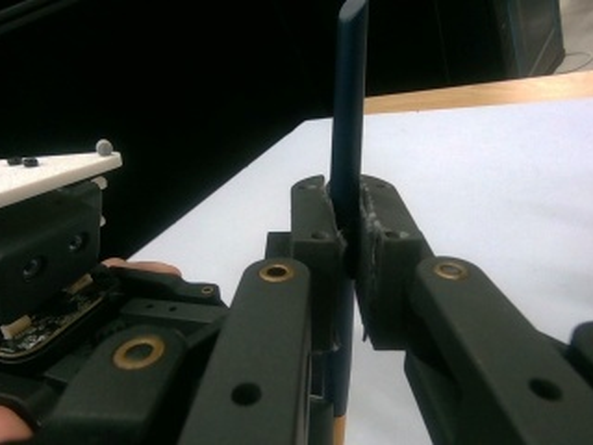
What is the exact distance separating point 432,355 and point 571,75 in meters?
0.460

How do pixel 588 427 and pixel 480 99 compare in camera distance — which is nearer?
pixel 588 427

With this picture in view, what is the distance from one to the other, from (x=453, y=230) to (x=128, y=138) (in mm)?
1052

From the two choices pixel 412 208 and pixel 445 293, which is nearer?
pixel 445 293

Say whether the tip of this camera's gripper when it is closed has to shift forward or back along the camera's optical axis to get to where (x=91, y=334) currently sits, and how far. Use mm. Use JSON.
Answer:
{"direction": "forward", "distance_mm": 30}

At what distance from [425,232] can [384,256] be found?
0.697ft

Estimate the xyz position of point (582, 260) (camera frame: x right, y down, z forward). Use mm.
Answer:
(151, 20, 205)

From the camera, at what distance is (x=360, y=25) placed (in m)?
0.090

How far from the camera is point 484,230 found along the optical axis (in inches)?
10.09

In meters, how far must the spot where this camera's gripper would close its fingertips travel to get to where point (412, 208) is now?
0.212

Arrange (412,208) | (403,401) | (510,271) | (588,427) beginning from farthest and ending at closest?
1. (412,208)
2. (510,271)
3. (403,401)
4. (588,427)

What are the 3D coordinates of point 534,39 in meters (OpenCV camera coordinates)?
(1.002, -0.768, 1.646)

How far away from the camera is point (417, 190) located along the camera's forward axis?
32.6 cm

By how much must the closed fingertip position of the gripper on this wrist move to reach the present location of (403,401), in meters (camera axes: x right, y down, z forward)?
(0.038, 0.079, 0.078)

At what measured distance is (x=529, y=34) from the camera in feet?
5.292

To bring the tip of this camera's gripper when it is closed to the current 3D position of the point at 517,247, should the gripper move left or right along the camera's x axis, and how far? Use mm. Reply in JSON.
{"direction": "right", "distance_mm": 118}

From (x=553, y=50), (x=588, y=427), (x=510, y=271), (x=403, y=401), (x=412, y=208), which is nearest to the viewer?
(x=588, y=427)

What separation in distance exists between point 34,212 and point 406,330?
0.120 metres

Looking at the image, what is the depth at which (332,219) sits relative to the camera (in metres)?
0.090

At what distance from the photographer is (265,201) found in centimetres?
44.0

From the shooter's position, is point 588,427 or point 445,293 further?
point 445,293

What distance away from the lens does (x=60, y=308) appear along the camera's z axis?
143 mm

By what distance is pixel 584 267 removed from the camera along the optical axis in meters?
0.202

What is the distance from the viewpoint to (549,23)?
1692mm

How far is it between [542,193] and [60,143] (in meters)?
1.116

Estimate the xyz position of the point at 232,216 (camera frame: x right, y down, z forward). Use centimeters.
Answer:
(-7.0, -0.7, 44.6)

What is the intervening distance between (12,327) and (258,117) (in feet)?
4.135
